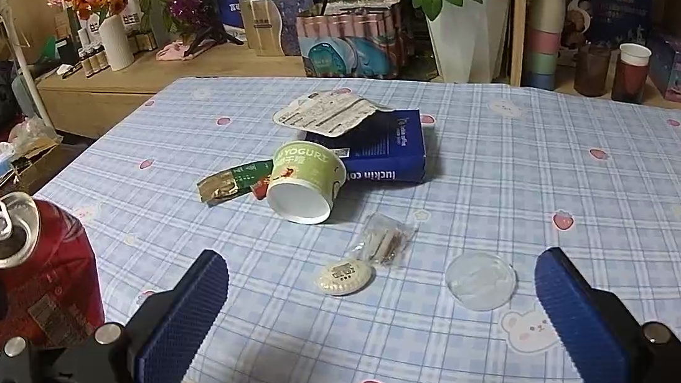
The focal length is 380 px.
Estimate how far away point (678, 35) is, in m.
0.67
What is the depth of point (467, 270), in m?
0.35
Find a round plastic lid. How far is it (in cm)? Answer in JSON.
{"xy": [480, 280], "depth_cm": 33.7}
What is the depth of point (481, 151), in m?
0.52
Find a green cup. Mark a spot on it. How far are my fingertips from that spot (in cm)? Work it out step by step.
Where the fingertips would meet: pixel (386, 252), depth ≈ 12.9 cm
Green cup: pixel (307, 179), depth ≈ 38.3 cm
Forward = object depth - fingertip depth = 38.3 - 12.9 = 25.4 cm
Right of the fingertips ≈ -7.8 cm
Down from the fingertips ≈ -0.4 cm
Distance = √(forward² + right² + down²) = √(25.4² + (-7.8)² + (-0.4)²) = 26.6 cm
